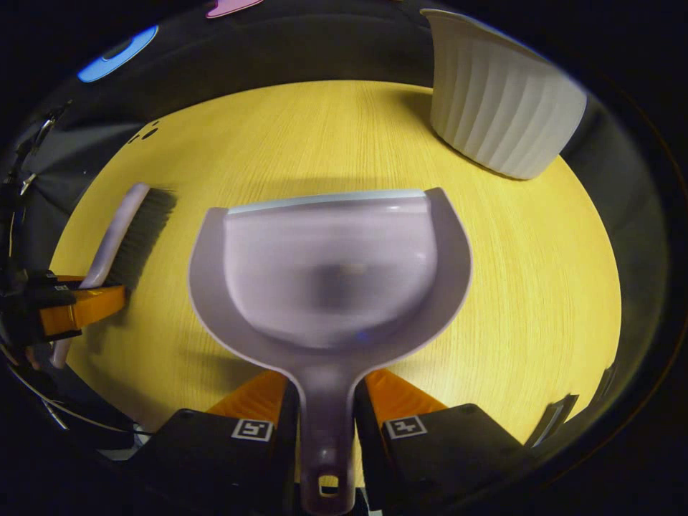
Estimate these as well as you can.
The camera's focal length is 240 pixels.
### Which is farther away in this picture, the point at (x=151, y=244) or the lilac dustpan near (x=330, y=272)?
point at (x=151, y=244)

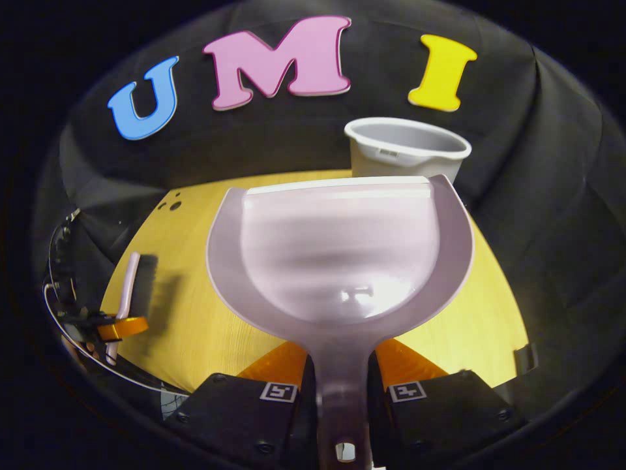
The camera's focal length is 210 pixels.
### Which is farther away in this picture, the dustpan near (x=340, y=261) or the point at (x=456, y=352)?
point at (x=456, y=352)

